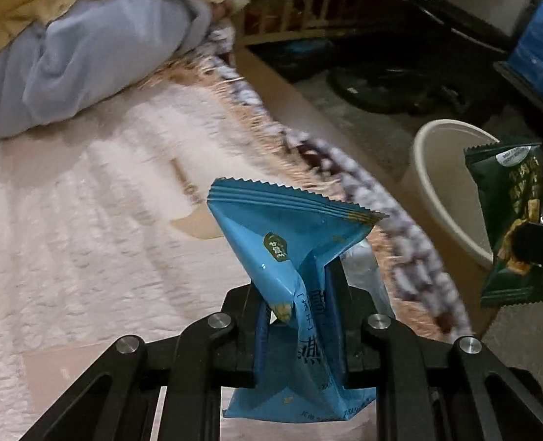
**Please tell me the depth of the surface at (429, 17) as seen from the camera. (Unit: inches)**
33.1 in

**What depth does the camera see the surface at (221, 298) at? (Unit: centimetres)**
22.6 cm

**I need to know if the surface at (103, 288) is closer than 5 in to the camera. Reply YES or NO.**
NO

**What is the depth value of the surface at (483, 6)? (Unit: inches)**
29.1 in

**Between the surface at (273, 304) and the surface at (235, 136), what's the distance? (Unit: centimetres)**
25.2 cm

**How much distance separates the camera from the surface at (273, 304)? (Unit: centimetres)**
9.3 cm

